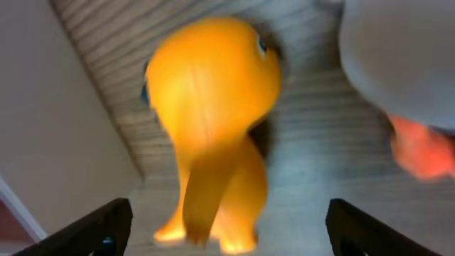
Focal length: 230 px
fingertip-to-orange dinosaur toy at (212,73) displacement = left by 0.006 m; up by 0.050 m; forward by 0.033 m
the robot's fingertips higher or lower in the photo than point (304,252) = higher
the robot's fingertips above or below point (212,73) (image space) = below
